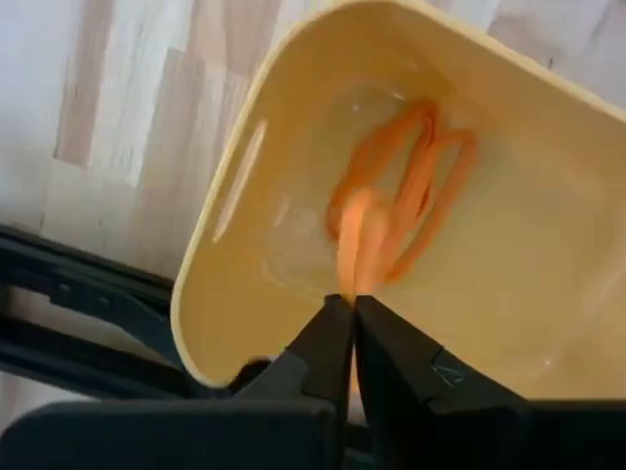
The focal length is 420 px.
### Give me the direct distance from the yellow basket at (571,261) to the surface at (149,62).
A: 9.1 inches B: 17.9 inches C: 35.2 inches
A

### Find the distance between the yellow basket at (571,261) and the camera.
A: 8.5 inches B: 4.9 inches
A

### Please estimate how far the surface at (196,97) lies from the surface at (187,116).
0.4 inches.

### Tell me the distance from the camera to the surface at (419,141).
A: 7.9 inches B: 11.8 inches
A

### The surface at (131,435) and the surface at (149,62): which is further from the camera?
A: the surface at (131,435) B: the surface at (149,62)
B

### The surface at (419,141) and the surface at (531,295): distance?
A: 1.9 inches B: 4.1 inches
B

### How far is the surface at (531,295) from where the picture was taken?
A: 4.4 inches B: 8.7 inches C: 17.2 inches D: 2.3 inches
B

### Could you work out the distance between the surface at (131,435) and the surface at (369,99)?
A: 3.7 inches B: 7.2 inches C: 1.9 inches
B

